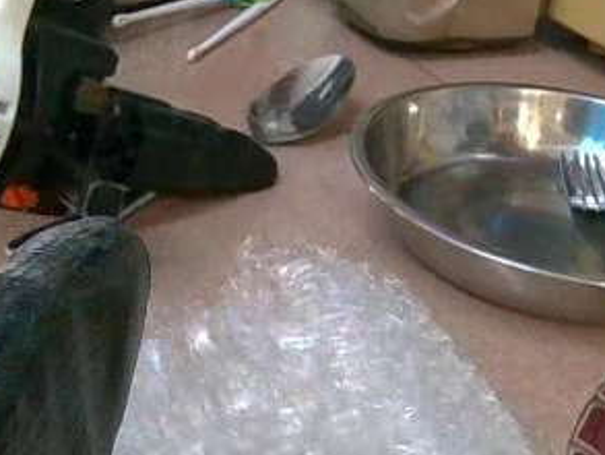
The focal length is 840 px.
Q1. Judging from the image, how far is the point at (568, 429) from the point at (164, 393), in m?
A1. 0.113 metres or so.

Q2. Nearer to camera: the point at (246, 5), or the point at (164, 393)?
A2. Pretty sure it's the point at (164, 393).

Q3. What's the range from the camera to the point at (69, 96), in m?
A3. Its depth is about 0.269 metres.

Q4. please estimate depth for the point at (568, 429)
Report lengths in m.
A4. Depth: 0.224 metres.

